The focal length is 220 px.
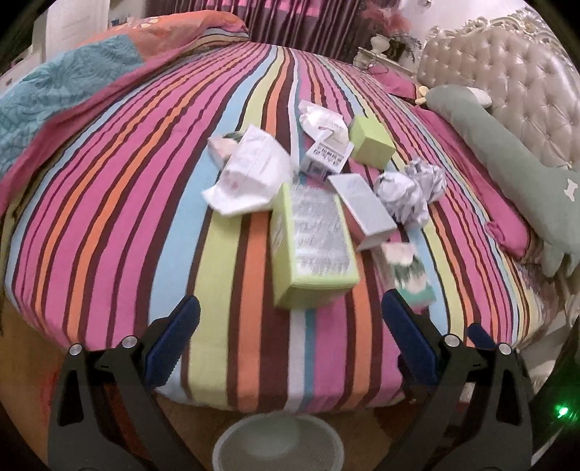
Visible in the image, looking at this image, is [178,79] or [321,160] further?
[178,79]

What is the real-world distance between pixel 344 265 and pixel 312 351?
7.8cm

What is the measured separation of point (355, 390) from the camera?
0.497ft

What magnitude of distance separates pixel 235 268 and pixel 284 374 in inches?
3.80

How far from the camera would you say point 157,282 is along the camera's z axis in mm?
160

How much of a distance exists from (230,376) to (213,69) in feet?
2.227

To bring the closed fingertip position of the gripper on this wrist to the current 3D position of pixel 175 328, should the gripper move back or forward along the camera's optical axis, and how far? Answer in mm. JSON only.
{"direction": "back", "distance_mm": 52}

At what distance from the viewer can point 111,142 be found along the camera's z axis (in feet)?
0.774

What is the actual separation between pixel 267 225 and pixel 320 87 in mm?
519

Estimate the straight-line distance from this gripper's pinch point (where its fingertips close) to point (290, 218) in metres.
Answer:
0.051

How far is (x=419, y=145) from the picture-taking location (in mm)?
469

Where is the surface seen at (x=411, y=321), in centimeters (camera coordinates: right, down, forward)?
(5.0, 3.6, 7.8)

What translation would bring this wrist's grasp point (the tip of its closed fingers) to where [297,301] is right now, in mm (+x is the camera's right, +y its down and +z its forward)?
(6, 12, 23)

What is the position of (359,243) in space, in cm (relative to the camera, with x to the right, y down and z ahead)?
(6.8, 0.8, 21.1)

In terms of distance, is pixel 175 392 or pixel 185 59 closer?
pixel 175 392

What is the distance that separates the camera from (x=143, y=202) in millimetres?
195

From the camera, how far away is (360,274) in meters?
0.207

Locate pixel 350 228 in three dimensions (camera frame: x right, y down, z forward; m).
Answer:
(0.061, -0.008, 0.220)

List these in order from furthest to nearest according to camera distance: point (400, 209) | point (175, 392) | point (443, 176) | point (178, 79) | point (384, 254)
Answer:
1. point (178, 79)
2. point (443, 176)
3. point (400, 209)
4. point (384, 254)
5. point (175, 392)

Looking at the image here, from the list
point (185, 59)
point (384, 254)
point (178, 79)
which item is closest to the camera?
point (384, 254)

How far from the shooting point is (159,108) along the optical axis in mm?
307

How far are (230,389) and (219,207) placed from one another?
154 millimetres

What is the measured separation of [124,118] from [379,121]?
55.9 centimetres

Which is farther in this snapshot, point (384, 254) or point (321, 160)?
point (321, 160)

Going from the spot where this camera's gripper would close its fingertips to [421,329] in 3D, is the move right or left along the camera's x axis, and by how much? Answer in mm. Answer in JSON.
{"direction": "right", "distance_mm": 52}

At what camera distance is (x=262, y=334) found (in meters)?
0.160

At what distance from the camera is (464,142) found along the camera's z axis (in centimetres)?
47.8
